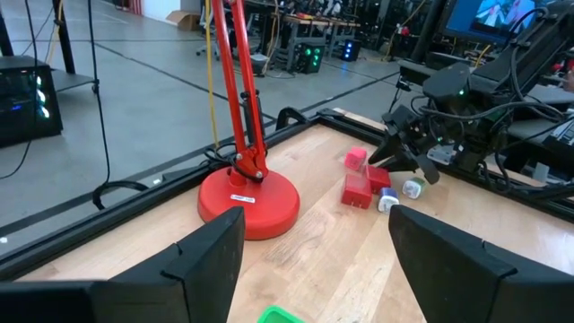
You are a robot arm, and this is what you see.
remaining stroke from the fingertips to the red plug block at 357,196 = 33 cm
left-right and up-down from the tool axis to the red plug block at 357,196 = right 10 cm, down 15 cm
